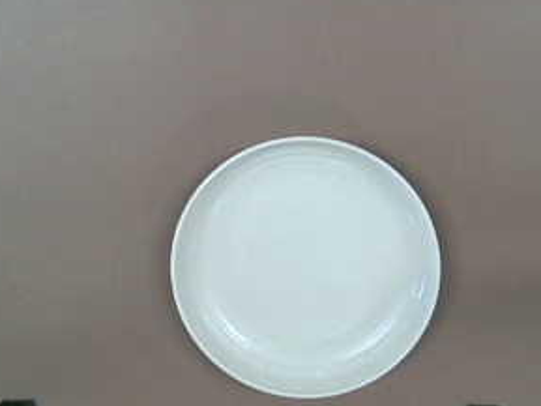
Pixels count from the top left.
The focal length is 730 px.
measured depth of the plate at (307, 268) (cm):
55.1
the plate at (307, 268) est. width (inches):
7.8
